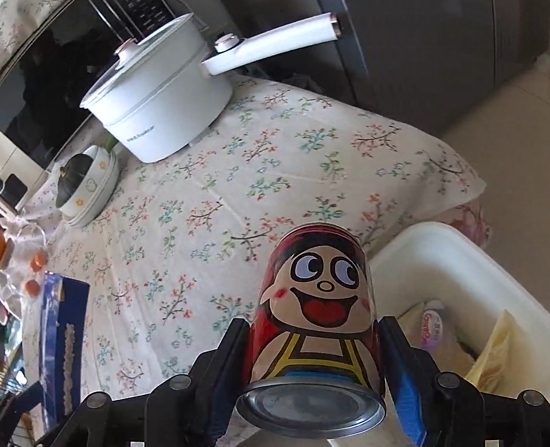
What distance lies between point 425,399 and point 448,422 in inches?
0.40

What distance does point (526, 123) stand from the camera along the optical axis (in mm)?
534

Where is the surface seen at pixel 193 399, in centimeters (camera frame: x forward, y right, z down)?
(7.0, -2.4, 4.7)

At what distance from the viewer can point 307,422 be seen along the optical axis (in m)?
0.089

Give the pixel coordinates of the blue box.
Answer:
(63, 338)

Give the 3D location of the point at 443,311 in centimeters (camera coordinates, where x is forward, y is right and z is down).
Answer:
(38.0, 24.8, 12.8)

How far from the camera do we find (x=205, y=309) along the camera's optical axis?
0.929 ft

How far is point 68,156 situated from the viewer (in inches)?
23.67

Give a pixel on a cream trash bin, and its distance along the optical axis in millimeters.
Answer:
(532, 309), 183 millimeters

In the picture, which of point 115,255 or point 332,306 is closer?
point 332,306

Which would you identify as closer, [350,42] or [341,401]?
[341,401]

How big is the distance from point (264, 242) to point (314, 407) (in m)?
0.212

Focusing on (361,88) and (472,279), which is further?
(361,88)

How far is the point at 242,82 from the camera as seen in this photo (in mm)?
529

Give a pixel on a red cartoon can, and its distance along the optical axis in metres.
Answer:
(315, 323), 0.091 metres

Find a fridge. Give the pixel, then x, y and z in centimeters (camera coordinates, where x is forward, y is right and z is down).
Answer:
(410,3), at (35.7, 20.3, -37.2)

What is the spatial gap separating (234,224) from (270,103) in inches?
8.75

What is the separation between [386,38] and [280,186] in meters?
0.314

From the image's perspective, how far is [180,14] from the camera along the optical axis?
1.743ft

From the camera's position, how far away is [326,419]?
87 mm

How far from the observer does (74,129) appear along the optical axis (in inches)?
21.66
